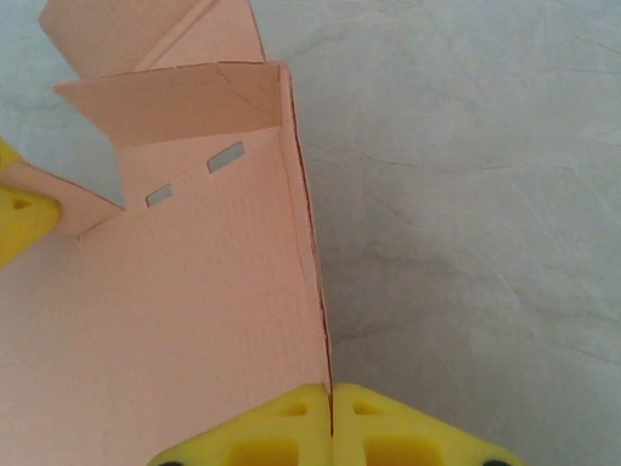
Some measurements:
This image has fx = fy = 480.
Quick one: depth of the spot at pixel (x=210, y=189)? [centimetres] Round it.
18 cm
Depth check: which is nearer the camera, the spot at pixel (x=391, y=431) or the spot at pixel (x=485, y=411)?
the spot at pixel (x=391, y=431)
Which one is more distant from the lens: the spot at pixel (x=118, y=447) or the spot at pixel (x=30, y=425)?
the spot at pixel (x=30, y=425)
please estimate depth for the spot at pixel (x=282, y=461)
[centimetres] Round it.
7 cm
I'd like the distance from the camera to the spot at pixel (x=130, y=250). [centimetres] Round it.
21 cm
